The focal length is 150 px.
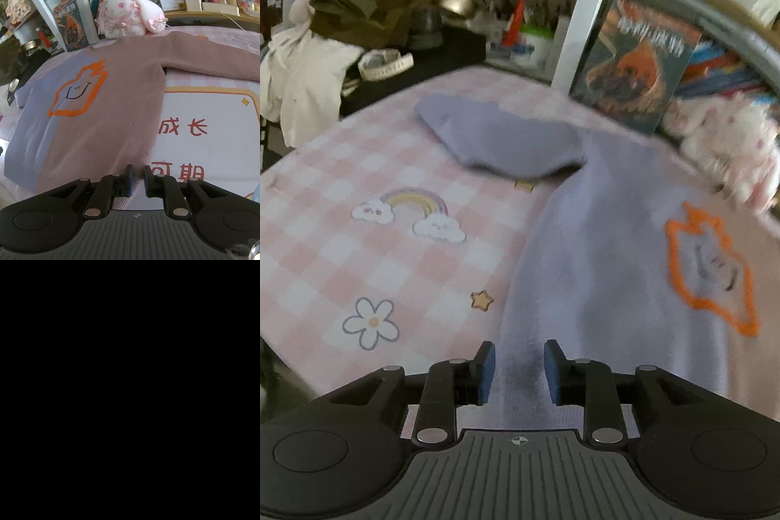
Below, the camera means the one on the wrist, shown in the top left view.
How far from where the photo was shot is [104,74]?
302 millimetres

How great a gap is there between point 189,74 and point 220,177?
17.6 cm

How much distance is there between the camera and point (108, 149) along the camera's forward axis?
184 mm

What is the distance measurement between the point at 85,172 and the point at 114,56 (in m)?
0.287

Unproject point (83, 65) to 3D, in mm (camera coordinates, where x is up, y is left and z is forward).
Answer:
(178, 130, 372)

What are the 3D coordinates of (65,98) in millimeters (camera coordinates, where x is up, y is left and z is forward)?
(70, 143, 305)

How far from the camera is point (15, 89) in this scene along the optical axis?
0.546 meters

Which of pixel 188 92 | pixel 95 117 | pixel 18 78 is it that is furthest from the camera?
pixel 18 78

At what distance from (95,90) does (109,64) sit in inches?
3.55

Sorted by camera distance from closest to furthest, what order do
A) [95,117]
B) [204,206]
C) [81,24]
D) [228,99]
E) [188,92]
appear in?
1. [204,206]
2. [228,99]
3. [188,92]
4. [95,117]
5. [81,24]

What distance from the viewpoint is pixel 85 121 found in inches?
9.43

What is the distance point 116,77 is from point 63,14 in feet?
1.450

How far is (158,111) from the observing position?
0.205m

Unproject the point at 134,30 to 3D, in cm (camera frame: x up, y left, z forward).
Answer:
(29.0, -1.1, 36.7)

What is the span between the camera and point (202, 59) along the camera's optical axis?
233 millimetres

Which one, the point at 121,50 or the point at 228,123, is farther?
the point at 121,50

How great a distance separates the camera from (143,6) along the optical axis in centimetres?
30.4

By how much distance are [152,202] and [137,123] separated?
106 mm

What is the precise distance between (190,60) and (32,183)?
0.348m

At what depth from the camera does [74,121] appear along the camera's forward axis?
251 mm

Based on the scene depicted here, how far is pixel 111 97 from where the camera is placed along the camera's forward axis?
0.250 metres

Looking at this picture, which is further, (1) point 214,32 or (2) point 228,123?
(1) point 214,32

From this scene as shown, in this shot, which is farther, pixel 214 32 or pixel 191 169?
pixel 214 32
